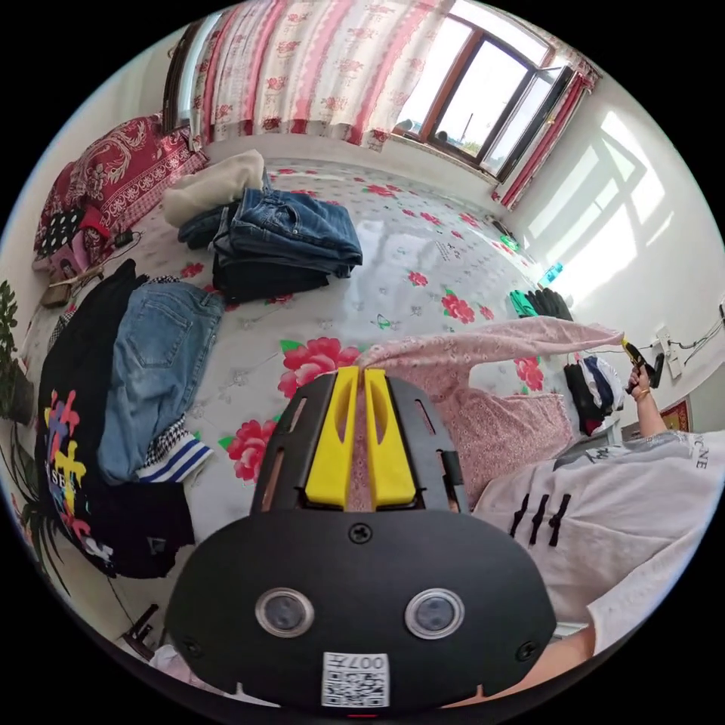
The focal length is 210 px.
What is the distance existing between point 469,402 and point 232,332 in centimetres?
66.1

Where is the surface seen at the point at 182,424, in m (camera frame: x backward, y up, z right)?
(-0.338, -0.117, -0.388)

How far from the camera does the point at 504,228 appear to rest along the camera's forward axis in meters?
1.635

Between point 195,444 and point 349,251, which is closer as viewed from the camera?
point 195,444

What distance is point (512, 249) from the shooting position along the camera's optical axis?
146.5 cm

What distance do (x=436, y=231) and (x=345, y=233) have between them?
0.846 meters

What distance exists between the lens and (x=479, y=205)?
1.600 m

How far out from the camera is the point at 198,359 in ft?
1.323

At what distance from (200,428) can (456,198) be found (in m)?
2.472

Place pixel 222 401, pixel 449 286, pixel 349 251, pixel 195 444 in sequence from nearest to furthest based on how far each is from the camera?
pixel 195 444
pixel 222 401
pixel 349 251
pixel 449 286

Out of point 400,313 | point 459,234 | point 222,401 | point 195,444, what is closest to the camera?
point 195,444

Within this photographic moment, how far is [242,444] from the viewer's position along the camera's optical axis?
376mm

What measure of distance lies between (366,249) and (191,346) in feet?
2.283

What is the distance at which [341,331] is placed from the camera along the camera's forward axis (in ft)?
1.833

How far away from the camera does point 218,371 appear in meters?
0.422

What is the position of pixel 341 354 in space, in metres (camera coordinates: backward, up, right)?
(-0.526, 0.037, -0.060)

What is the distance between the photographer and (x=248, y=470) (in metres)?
0.355

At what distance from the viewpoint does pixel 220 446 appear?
1.177ft

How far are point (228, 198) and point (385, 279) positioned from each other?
611 millimetres

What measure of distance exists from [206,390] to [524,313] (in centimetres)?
131.5

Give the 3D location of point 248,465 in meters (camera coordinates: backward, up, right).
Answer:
(-0.361, -0.192, -0.234)

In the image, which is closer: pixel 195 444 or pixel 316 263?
pixel 195 444

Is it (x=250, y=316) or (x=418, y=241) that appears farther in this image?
(x=418, y=241)
